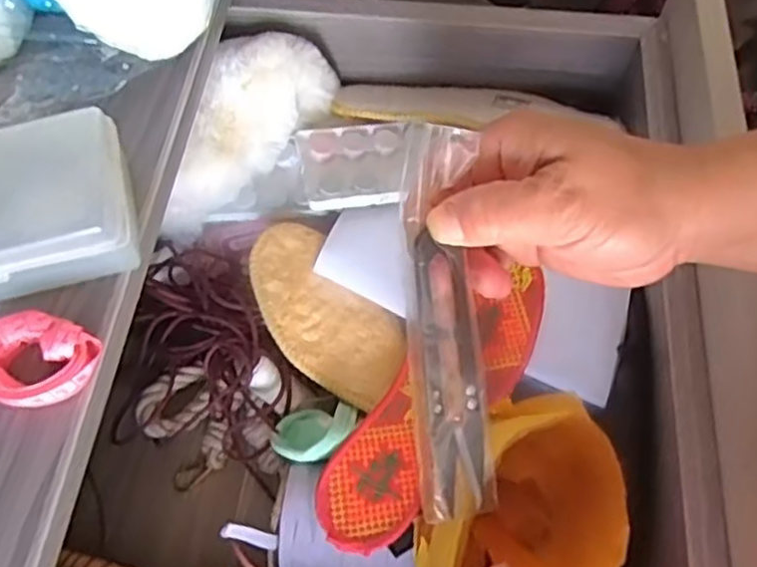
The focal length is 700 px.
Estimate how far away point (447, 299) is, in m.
0.26
